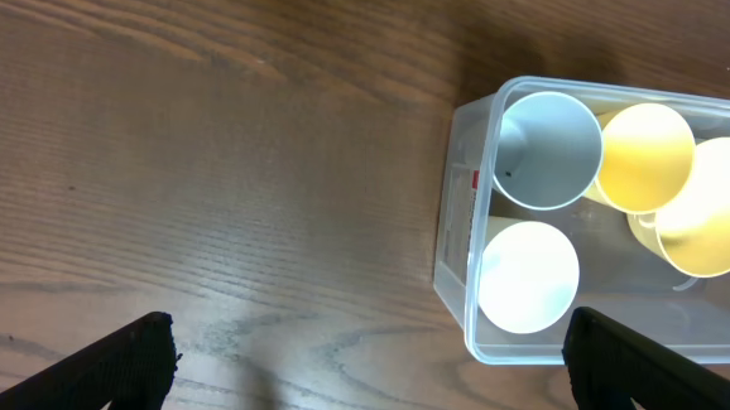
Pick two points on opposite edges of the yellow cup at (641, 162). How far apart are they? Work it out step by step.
Real size: about 7.5 cm
Endpoints: (633, 212), (651, 104)
Size in the image = sqrt((651 - 633)^2 + (212 - 104)^2) = 109 px
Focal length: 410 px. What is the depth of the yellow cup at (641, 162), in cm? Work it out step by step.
Depth = focal length * real size / size in the image = 410 * 7.5 / 109 = 28.2 cm
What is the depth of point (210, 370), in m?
0.333
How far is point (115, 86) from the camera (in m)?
0.297
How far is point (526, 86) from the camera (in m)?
0.250
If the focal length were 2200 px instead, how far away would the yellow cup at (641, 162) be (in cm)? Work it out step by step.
Depth = focal length * real size / size in the image = 2200 * 7.5 / 109 = 151.4 cm
